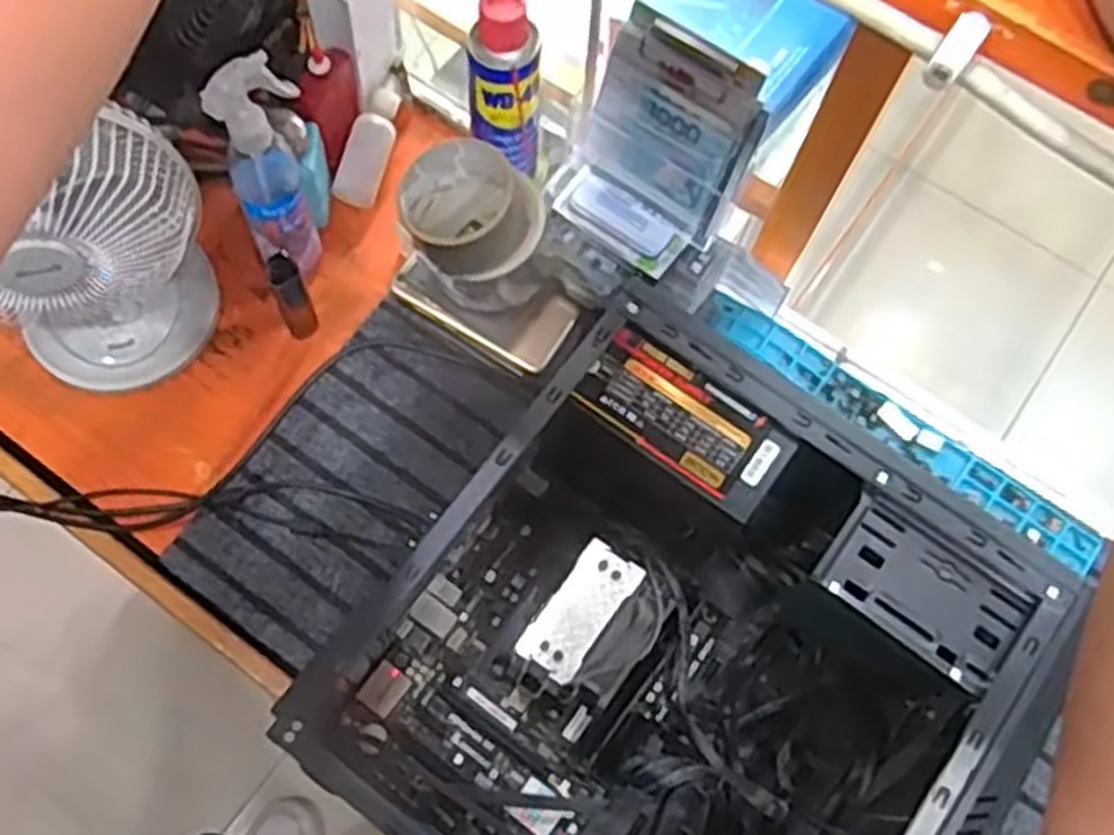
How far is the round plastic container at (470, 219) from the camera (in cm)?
71.9
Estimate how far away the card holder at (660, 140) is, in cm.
68.2
